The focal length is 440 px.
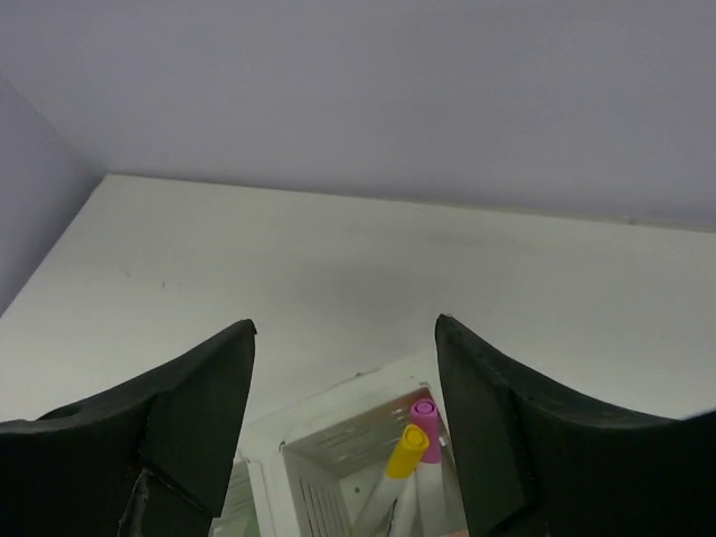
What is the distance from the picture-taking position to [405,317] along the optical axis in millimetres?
371

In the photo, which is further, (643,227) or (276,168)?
(276,168)

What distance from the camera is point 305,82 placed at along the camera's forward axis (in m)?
0.356

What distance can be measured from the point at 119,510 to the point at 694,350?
36.1cm

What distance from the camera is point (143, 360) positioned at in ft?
1.329

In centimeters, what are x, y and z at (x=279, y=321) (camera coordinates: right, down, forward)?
(-7.3, 4.5, 39.6)

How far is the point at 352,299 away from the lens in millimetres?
392

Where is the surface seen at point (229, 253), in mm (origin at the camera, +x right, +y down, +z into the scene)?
(-134, -19, 456)

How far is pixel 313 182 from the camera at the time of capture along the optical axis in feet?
1.530

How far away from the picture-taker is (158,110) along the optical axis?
43.9 centimetres

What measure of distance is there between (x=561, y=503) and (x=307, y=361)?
1.045 feet

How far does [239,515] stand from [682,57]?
404 millimetres

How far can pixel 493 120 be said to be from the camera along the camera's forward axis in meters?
0.336

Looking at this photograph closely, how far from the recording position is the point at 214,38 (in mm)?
346

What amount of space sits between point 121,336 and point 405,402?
33.5 cm

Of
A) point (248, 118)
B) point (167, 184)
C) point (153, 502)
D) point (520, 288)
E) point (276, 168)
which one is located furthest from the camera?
point (167, 184)

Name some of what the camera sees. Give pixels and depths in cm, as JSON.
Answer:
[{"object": "magenta cap", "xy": [424, 415], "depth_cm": 19.7}, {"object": "yellow cap", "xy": [407, 450], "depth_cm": 19.1}]

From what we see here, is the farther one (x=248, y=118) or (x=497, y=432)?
(x=248, y=118)
